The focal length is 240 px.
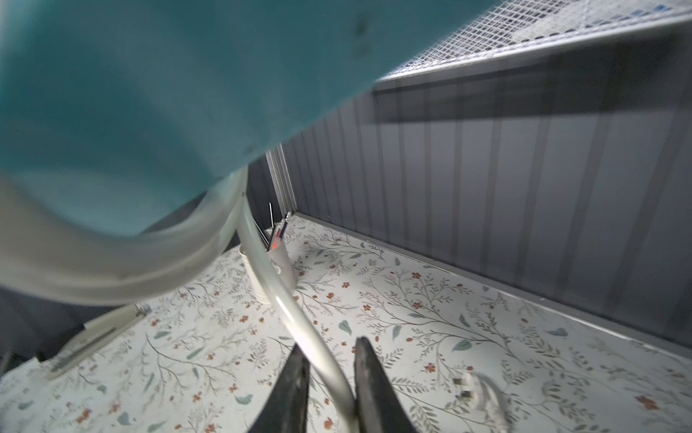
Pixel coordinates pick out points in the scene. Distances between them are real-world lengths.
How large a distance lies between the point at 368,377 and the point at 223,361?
42.5 cm

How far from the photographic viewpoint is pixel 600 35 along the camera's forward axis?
192mm

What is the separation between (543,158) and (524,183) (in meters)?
0.042

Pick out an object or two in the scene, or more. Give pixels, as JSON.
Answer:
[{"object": "cord", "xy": [277, 296]}]

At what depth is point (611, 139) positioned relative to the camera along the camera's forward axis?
29.6 cm

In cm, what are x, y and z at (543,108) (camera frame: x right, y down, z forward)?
(28.4, -13.1, 32.9)

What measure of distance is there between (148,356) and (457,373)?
0.519 m

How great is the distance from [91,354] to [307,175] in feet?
2.057

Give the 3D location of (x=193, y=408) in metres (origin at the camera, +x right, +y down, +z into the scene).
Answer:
(-0.203, 0.262, 0.347)

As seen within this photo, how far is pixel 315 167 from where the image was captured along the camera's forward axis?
2.478 feet

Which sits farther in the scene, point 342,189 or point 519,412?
point 342,189

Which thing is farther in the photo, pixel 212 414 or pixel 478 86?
pixel 478 86

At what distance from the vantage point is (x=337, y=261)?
585 millimetres

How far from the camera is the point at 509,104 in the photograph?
1.161ft

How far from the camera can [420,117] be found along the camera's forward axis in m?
0.456

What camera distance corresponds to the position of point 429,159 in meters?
0.475

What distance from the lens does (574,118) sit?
31.2 cm

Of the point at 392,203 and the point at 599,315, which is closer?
the point at 599,315
